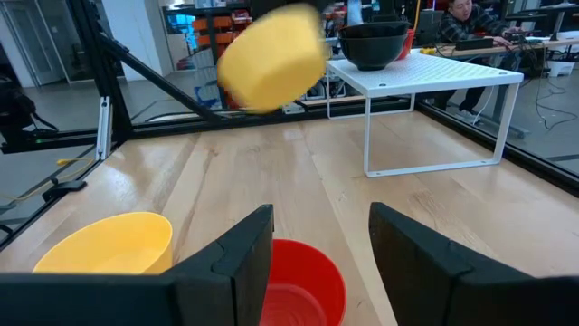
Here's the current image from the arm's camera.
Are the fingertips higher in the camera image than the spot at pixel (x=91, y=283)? yes
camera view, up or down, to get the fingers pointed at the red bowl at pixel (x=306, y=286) down
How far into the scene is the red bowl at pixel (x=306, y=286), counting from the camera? 264 millimetres
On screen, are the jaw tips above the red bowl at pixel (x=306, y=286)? yes
